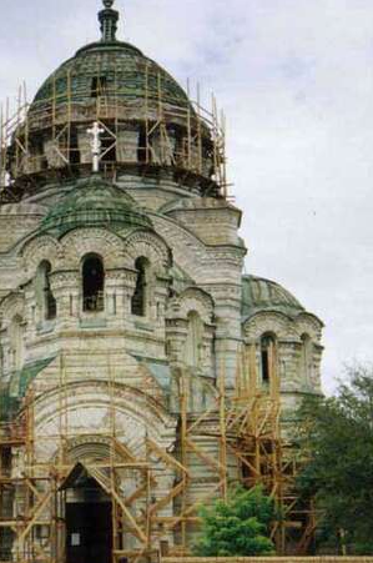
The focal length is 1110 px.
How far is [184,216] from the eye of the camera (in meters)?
35.2

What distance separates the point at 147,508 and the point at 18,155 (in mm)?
16738

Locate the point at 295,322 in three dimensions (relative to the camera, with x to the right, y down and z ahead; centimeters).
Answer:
(358, 136, 3663)

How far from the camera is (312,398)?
2793 centimetres

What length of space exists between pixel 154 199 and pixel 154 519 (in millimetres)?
13391

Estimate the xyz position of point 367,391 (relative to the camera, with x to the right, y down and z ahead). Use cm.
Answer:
(441, 268, 2712)

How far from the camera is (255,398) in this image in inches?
1098

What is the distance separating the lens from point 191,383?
2900 centimetres

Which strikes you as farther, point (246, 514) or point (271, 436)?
point (271, 436)

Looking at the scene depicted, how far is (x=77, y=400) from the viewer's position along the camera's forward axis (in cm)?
2659

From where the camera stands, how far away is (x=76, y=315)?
28.2m

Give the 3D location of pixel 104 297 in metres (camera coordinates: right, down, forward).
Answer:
(-2.12, 0.42, 28.42)

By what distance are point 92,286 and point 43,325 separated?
1.72 m

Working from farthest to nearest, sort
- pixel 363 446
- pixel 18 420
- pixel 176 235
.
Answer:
pixel 176 235
pixel 18 420
pixel 363 446

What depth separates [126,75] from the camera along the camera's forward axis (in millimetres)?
38522

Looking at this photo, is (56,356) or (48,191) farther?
(48,191)

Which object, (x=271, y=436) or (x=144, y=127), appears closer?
(x=271, y=436)

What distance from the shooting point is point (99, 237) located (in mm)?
28360

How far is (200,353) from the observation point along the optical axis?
32622 mm

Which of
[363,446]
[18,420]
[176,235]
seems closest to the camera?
[363,446]

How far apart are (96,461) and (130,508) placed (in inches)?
54.6

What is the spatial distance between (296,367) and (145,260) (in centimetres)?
920

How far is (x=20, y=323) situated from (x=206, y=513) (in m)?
10.5
